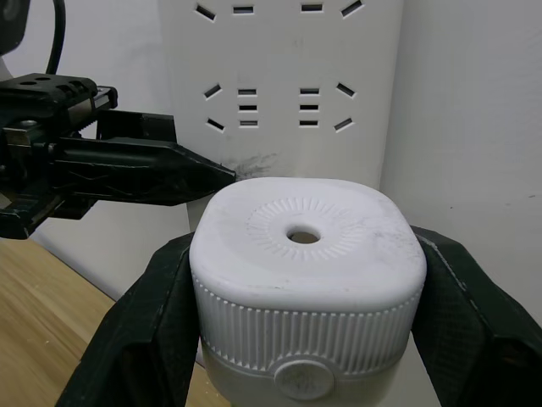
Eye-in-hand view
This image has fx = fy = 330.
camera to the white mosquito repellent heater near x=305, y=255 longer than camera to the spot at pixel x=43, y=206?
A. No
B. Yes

A.

